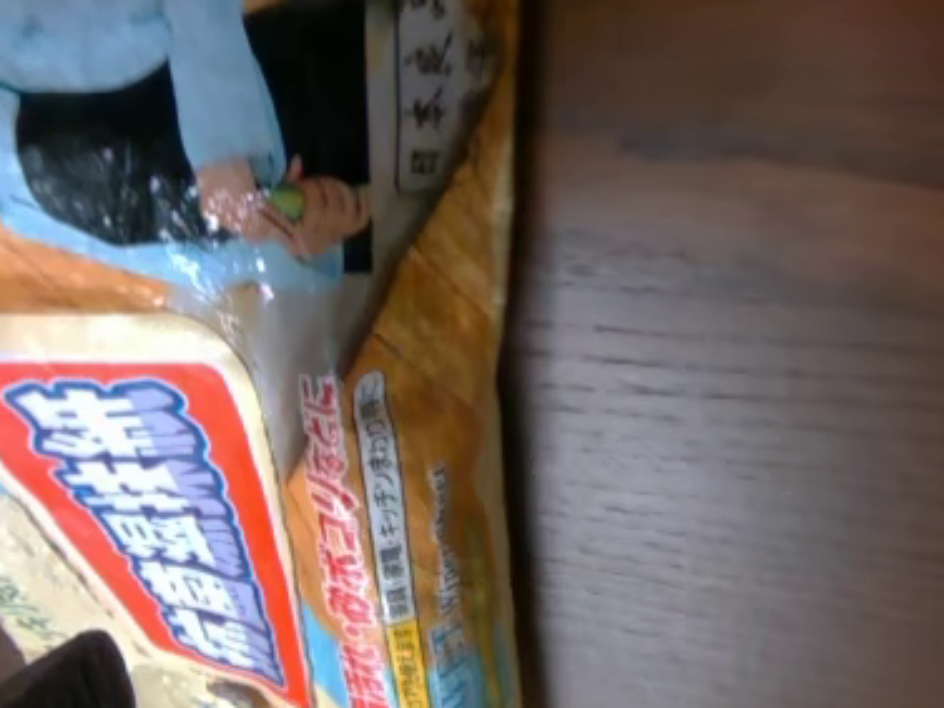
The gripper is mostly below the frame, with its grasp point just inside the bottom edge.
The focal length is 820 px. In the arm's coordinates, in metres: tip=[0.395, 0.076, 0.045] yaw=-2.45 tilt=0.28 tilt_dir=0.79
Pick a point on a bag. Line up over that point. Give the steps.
Bag: at (131, 156)
Where the gripper would land: (610, 434)
Error right in the picture ≈ -0.053 m
Error up in the picture ≈ 0.054 m
Picture right, in the arm's axes = (cos(yaw), sin(yaw)) = (cos(-2.45), sin(-2.45)) = (-0.770, -0.638)
Picture up, in the arm's axes = (-sin(yaw), cos(yaw)) = (0.638, -0.770)
Move = error right * picture right + error up * picture up = -0.053 * (-0.770, -0.638) + 0.054 * (0.638, -0.770) = (0.075, -0.008) m
Goal = tip + move = (0.395, 0.076) + (0.075, -0.008) = (0.470, 0.068) m
Distance to move = sqrt(0.075^2 + (-0.008)^2) = 0.075 m
Lined up before the move (within 0.02 m)? 0.075 >= 0.02, so no
